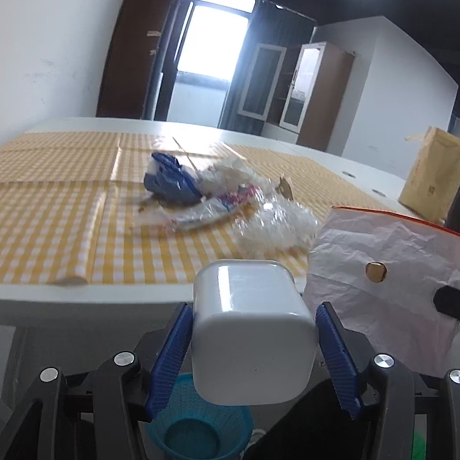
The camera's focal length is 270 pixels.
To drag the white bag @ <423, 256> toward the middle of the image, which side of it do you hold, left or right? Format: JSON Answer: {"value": "left"}
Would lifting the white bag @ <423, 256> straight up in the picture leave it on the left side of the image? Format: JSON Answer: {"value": "no"}
